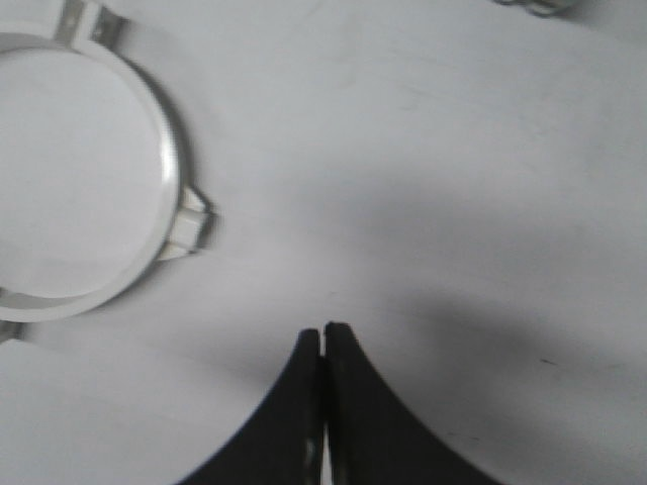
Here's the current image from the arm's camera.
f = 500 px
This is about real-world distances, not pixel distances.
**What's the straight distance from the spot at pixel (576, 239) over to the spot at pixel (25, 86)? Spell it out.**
twenty-six centimetres

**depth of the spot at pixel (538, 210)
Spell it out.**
twenty-three centimetres

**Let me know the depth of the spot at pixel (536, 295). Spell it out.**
twenty-three centimetres

